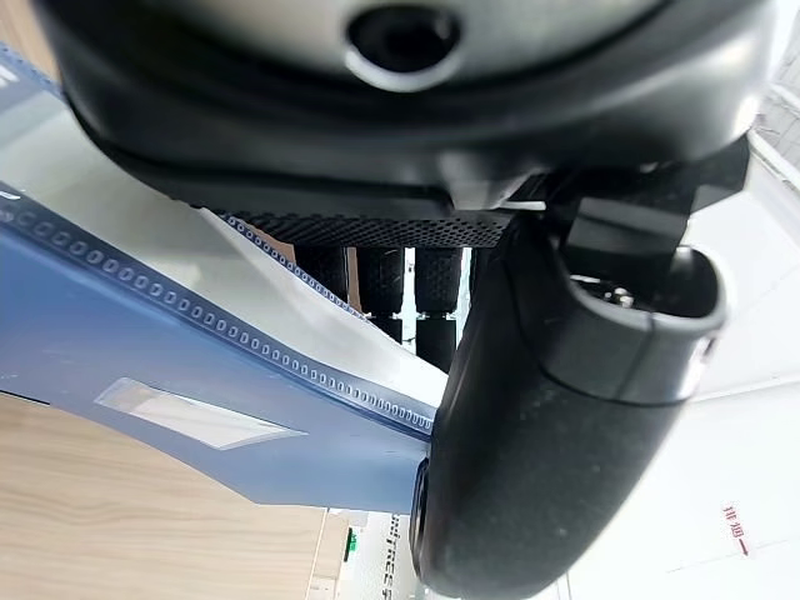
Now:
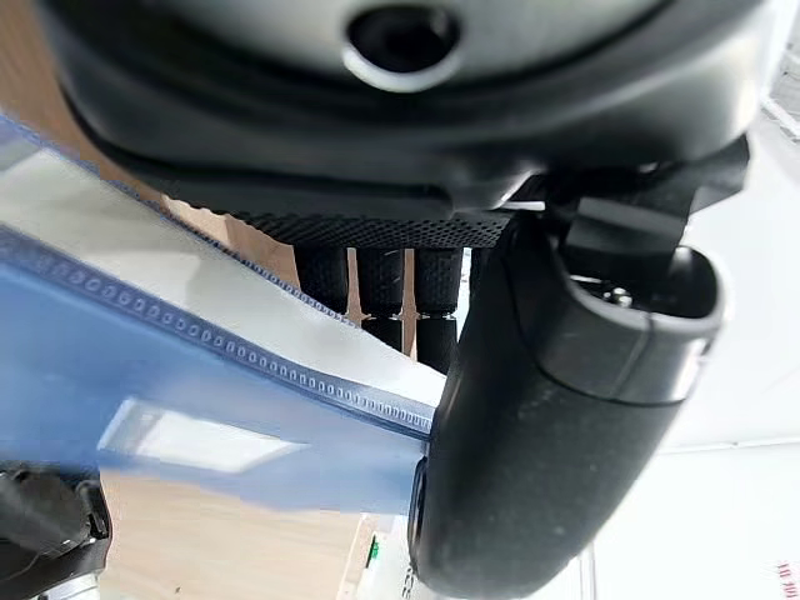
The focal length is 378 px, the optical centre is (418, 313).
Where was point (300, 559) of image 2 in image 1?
[264, 571]
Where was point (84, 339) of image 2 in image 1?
out of view
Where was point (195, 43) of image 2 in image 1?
on the gripper
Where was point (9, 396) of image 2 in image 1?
out of view
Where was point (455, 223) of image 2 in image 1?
on the gripper
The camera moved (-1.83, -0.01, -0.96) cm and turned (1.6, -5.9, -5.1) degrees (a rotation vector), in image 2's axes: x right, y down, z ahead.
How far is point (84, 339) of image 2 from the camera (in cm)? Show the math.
Same point in image 1: out of view, so can't triangulate
Estimated depth ~ 7.8 cm
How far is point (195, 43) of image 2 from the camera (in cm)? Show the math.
Same point in image 1: it moves with the camera, so can't triangulate
Estimated depth ~ 4.4 cm
